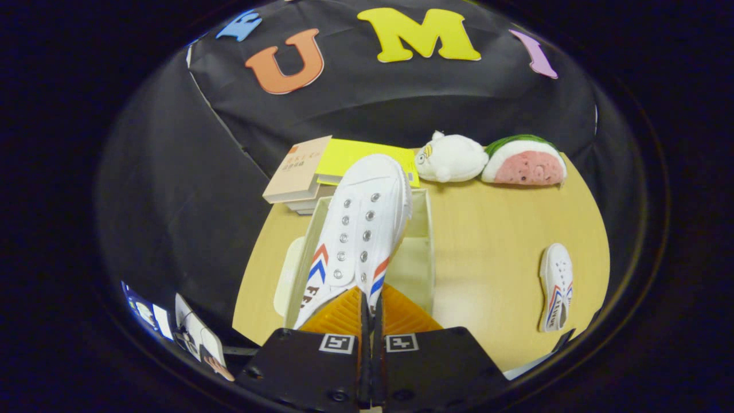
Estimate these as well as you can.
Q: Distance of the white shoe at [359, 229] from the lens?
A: roughly 14.8 cm
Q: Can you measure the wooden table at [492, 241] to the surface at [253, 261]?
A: roughly 64.5 cm
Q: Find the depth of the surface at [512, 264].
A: roughly 28.3 cm
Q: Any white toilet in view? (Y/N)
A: N
